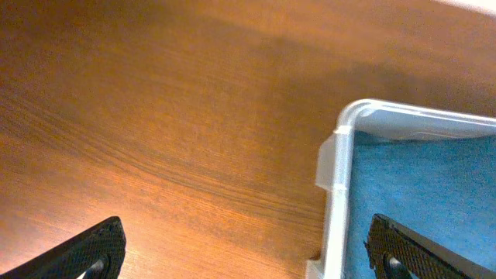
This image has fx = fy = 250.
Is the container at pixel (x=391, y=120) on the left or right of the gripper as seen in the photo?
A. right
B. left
A
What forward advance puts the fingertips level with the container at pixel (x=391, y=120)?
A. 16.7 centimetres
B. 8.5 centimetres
A
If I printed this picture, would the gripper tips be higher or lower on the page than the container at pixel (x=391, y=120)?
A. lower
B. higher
A
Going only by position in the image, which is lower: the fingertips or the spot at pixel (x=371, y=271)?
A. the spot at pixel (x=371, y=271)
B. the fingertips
A
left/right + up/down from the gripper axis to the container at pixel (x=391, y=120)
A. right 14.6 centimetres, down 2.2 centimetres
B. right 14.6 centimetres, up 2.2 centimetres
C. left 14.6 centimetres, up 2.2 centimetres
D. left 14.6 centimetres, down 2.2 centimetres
A
